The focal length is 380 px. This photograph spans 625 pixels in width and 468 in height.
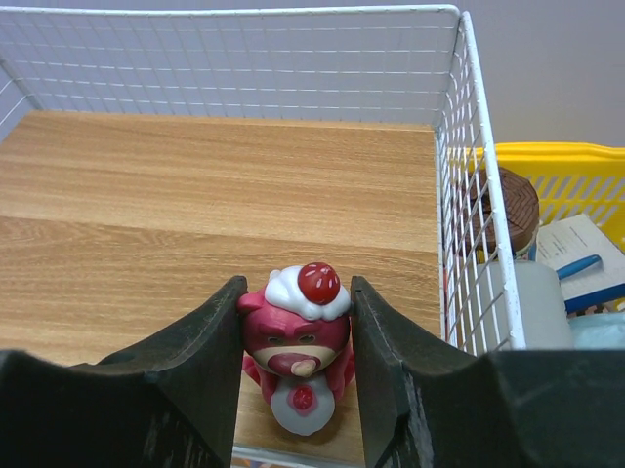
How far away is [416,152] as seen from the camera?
0.738ft

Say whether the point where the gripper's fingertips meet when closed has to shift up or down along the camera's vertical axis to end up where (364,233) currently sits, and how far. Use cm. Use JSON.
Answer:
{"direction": "up", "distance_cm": 2.1}

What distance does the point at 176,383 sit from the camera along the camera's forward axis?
67mm

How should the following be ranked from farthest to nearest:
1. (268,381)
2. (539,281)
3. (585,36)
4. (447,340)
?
(585,36) > (539,281) > (447,340) > (268,381)

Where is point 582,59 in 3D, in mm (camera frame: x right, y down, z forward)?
(298, -196, 421)

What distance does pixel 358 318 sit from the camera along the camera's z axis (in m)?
0.108

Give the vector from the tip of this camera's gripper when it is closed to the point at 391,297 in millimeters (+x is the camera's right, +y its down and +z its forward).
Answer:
(41, 8, 25)

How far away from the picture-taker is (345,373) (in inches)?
5.48

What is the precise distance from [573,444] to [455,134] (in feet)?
0.589

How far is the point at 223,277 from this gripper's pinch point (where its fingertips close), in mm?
54

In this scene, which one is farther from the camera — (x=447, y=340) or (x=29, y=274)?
(x=29, y=274)

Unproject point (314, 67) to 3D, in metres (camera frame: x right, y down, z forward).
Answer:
(0.000, -0.097, 0.220)

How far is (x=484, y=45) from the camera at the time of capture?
0.420 meters

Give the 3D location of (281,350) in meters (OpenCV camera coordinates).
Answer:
(-0.010, 0.035, 0.119)

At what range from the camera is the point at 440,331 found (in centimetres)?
16.4

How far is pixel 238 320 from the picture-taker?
11.8 cm

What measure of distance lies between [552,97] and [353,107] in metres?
0.363

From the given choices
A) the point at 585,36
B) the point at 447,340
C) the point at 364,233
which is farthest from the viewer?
the point at 585,36

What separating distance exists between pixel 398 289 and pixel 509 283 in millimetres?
77

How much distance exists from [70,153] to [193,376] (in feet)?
0.769

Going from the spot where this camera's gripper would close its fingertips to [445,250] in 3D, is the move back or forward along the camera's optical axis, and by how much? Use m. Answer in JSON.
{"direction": "forward", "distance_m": 0.036}

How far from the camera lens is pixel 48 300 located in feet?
0.612

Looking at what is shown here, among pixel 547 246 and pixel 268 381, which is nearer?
pixel 268 381

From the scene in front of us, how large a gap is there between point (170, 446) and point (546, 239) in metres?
0.538

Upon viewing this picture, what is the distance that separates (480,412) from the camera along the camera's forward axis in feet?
0.125

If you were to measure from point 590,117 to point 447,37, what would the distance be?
1.328 ft

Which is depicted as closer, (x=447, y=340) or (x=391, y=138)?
(x=447, y=340)
